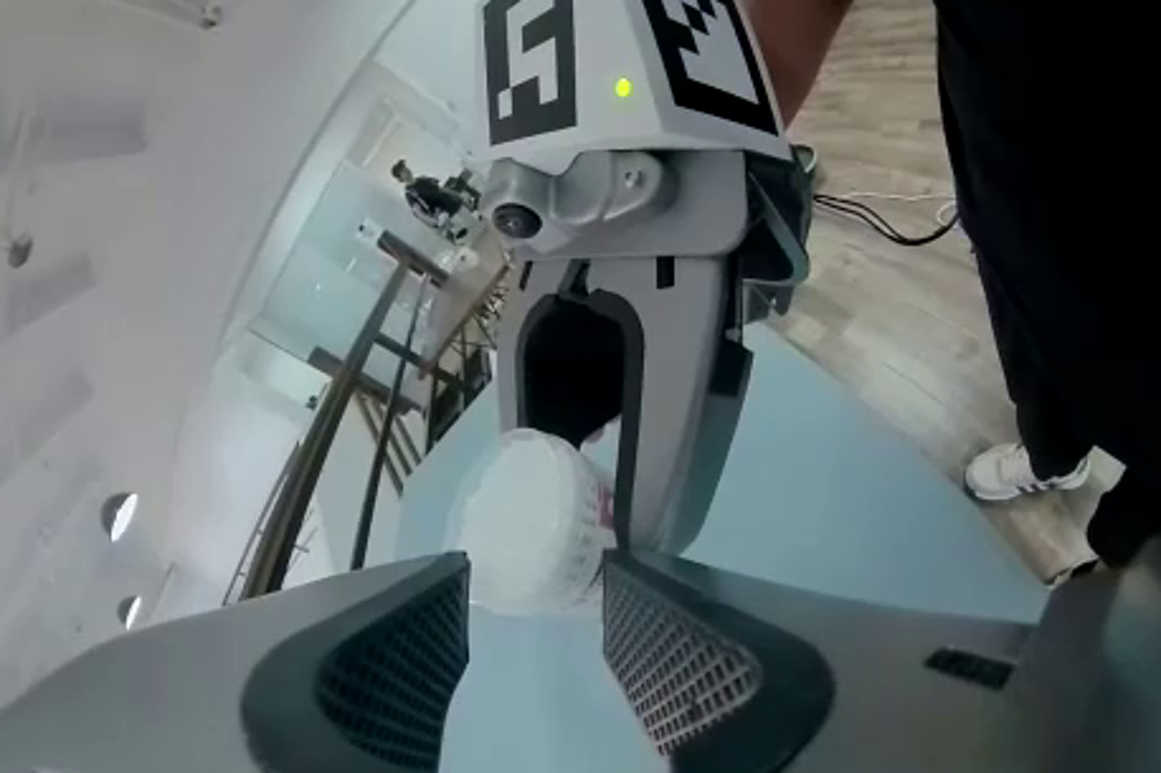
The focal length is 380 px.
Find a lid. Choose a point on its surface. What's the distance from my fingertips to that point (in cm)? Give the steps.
Where the fingertips would meet: at (557, 539), depth ≈ 11.0 cm
Lid: at (536, 518), depth ≈ 10.7 cm
Ahead = object depth − fingertip depth = 10.7 − 11.0 = -0.3 cm
Right of the fingertips ≈ -0.7 cm
Down from the fingertips ≈ -0.8 cm
Total distance = √(ahead² + right² + down²) = √((-0.3)² + (-0.7)² + (-0.8)²) = 1.1 cm
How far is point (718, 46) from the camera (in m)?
0.08
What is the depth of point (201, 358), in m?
3.29
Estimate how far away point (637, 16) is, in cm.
6.4
